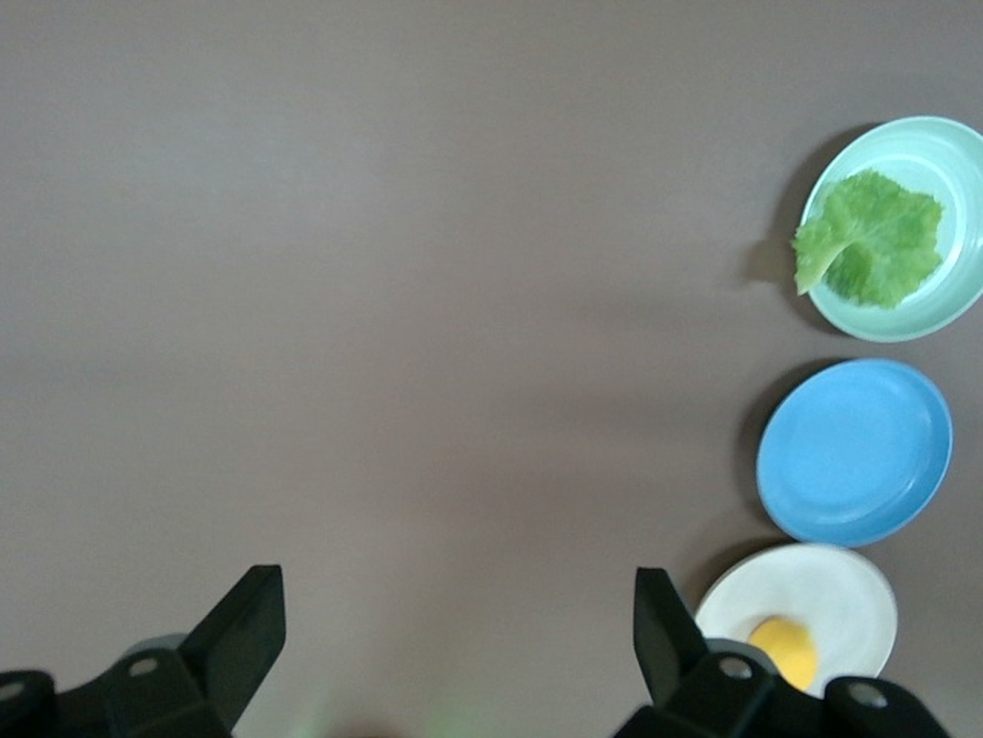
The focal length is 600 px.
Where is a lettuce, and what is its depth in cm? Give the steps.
Location: (871, 236)
Edges: (855, 305), (883, 176)
Size in the image = sqrt((883 - 855)**2 + (305 - 176)**2) = 132 px
True size ~ 11.8 cm
Depth = focal length * true size / size in the image = 600 * 11.8 / 132 = 53.6 cm
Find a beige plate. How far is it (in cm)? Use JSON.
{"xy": [813, 585], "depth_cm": 64.3}
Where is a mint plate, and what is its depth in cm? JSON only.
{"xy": [940, 308], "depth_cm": 56.4}
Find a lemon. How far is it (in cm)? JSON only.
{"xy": [785, 646], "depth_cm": 62.5}
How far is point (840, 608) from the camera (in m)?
0.65
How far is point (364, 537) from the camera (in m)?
0.61
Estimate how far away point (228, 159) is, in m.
0.52
